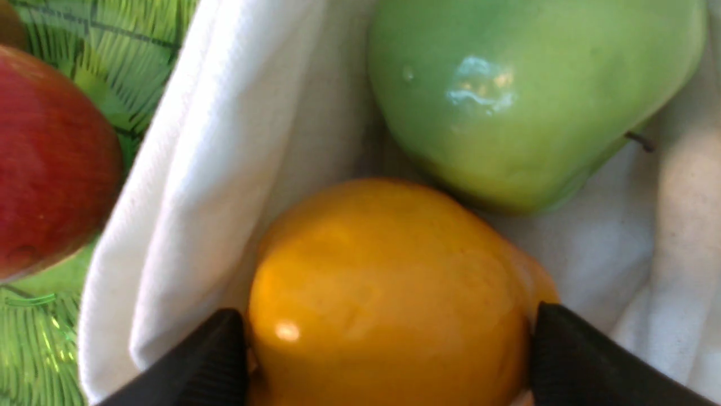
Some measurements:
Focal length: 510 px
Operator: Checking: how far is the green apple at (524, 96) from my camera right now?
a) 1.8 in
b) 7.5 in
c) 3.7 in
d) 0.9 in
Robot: c
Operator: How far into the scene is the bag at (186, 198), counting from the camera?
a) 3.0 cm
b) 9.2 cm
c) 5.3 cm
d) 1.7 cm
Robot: b
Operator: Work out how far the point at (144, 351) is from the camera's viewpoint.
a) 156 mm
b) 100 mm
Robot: b
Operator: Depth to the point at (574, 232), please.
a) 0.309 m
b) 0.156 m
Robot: b
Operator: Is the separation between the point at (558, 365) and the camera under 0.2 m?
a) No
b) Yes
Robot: b
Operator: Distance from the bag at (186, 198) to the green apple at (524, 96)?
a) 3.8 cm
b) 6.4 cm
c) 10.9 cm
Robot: b
